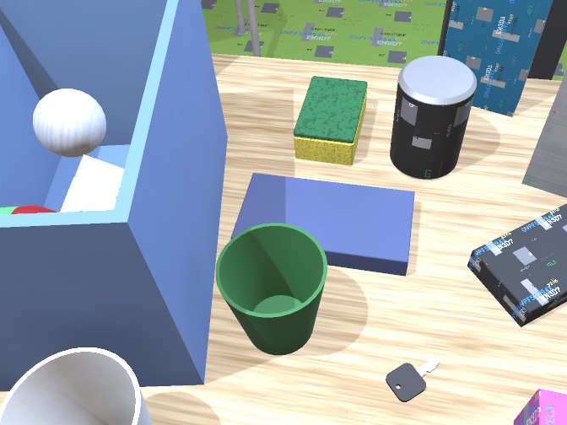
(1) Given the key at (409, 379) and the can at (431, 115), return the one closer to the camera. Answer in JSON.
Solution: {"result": "key"}
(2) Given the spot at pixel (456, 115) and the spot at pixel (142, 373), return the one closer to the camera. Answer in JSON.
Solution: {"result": "spot at pixel (142, 373)"}
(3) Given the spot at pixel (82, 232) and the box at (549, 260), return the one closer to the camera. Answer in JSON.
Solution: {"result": "spot at pixel (82, 232)"}
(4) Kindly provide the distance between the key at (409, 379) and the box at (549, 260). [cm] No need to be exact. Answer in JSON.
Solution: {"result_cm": 17}
